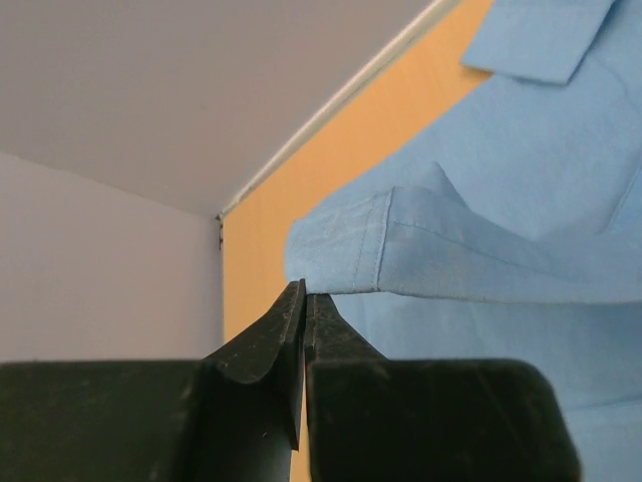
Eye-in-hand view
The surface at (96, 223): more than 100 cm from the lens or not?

no

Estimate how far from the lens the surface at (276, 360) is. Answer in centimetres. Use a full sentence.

Seen from the camera, the surface at (276, 360) lies at a depth of 7.6 cm.

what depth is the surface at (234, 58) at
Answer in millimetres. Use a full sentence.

In this image, the depth of the surface at (234, 58) is roughly 457 mm.

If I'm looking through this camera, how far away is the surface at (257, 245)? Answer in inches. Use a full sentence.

Relative to the camera, the surface at (257, 245) sits at a depth of 22.2 in.

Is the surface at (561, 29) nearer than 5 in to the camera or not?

no

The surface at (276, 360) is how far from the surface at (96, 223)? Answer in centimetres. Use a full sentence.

Between the surface at (96, 223) and the surface at (276, 360), the distance is 59.5 cm.

